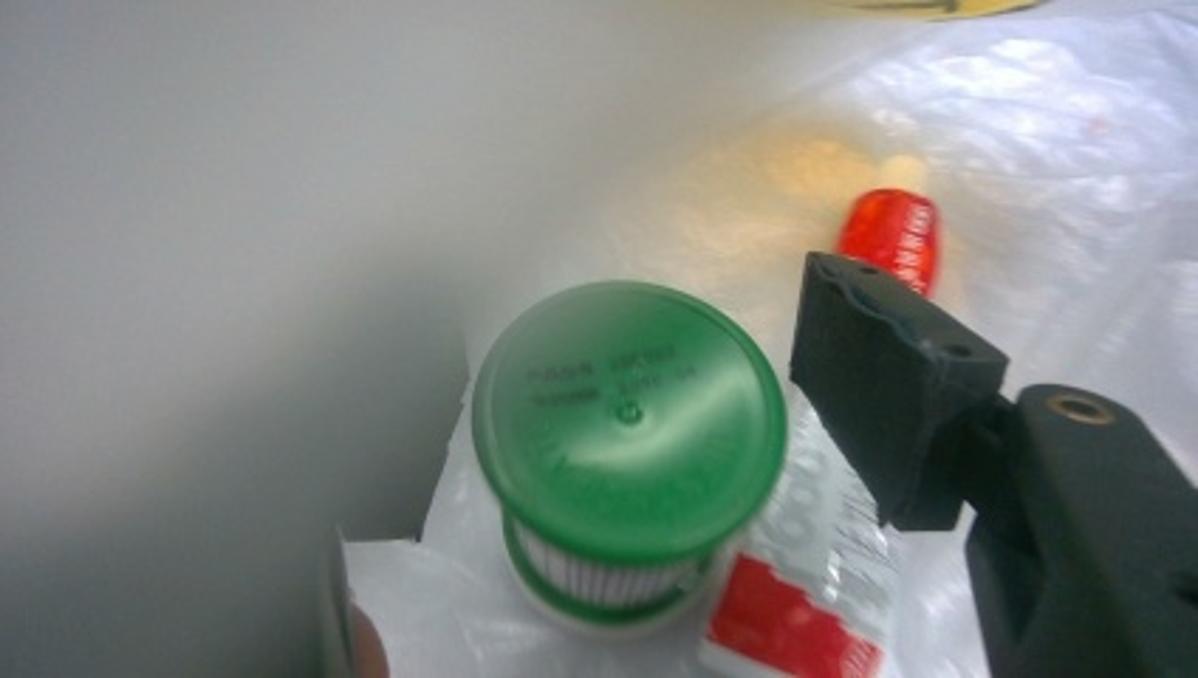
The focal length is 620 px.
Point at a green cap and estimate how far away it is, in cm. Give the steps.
Pixel: (631, 416)
Endpoints: (473, 423), (784, 423)
Span in the image = 784 - 473 = 311 px
Real span ≈ 3.8 cm
Distance from the camera = focal length · real span / span in the image = 620 · 3.8 / 311 = 7.6 cm
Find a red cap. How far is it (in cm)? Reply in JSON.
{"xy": [888, 238], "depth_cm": 14.4}
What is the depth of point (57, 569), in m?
0.11
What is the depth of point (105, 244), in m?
0.15
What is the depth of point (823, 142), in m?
0.18
